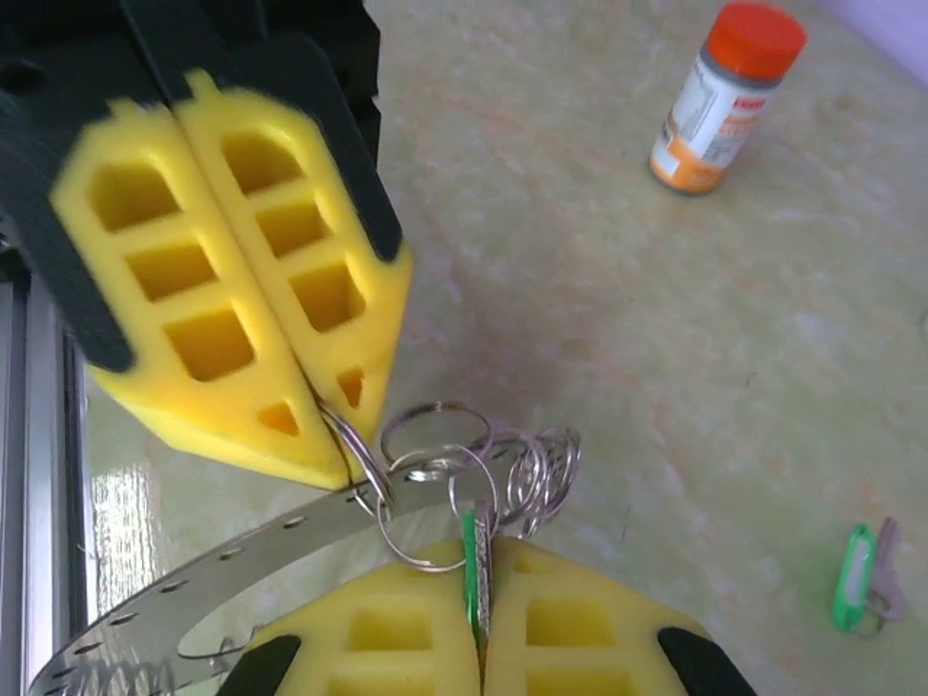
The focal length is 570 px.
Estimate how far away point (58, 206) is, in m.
0.077
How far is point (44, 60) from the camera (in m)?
0.082
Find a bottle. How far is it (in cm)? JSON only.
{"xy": [756, 42], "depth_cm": 30.9}
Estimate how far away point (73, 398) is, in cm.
26.5
